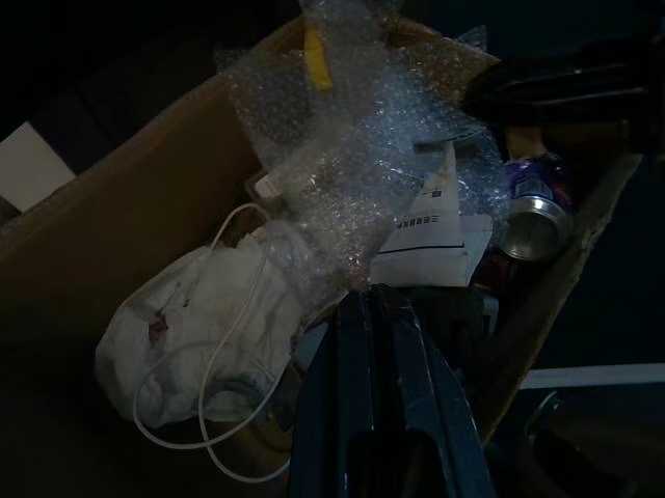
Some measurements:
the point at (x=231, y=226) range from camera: 37.6 cm
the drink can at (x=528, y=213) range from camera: 30.2 cm
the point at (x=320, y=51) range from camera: 34.4 cm
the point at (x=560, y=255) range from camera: 29.9 cm
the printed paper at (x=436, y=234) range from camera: 27.2 cm
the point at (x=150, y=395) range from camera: 32.2 cm
